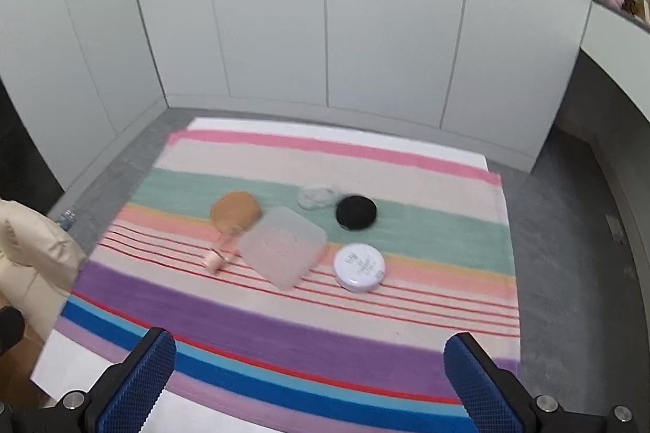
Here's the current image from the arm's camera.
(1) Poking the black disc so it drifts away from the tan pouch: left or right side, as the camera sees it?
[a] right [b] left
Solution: [b] left
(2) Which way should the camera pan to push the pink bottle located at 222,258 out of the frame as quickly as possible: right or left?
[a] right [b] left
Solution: [a] right
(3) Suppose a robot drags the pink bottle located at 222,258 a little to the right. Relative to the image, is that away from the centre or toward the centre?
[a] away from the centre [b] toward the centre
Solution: [b] toward the centre
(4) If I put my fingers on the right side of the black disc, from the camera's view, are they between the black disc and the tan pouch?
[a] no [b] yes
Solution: [a] no
